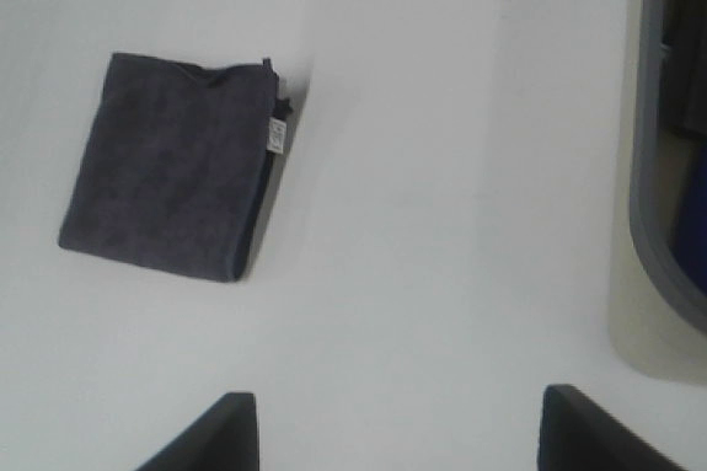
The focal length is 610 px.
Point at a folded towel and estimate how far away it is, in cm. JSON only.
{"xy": [166, 166], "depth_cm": 47.5}
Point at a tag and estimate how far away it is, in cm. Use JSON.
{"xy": [277, 134], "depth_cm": 46.7}
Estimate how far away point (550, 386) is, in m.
0.38
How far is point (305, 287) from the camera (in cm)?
44.7
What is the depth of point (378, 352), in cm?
42.4
